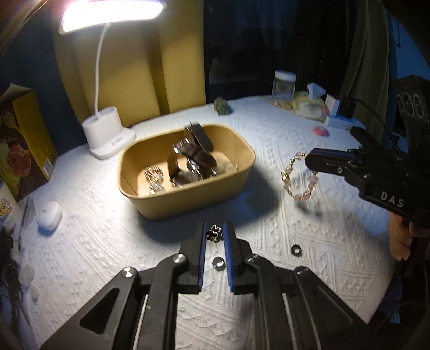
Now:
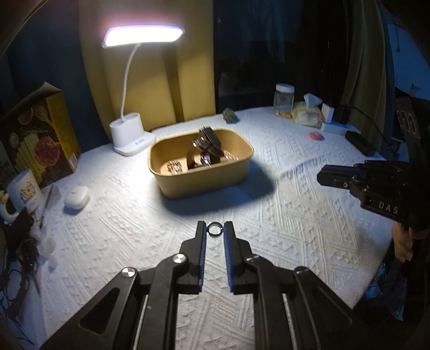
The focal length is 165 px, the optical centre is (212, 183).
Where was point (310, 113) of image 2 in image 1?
[314, 105]
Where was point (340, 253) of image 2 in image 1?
[351, 281]
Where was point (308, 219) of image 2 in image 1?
[320, 243]
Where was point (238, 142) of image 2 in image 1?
[234, 143]
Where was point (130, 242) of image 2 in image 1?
[106, 277]
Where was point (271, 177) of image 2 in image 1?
[274, 187]
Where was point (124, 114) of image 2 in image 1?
[99, 110]
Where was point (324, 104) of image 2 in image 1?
[328, 95]
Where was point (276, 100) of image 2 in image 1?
[275, 89]
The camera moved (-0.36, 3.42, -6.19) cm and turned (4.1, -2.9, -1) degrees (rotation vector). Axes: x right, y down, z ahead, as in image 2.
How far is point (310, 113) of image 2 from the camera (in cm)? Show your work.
In image 1: (314, 105)
Lens distortion: too large to triangulate
Estimated depth ≈ 42.4 cm
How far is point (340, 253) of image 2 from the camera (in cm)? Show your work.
In image 1: (351, 281)
Lens distortion: too large to triangulate
Estimated depth ≈ 16.6 cm
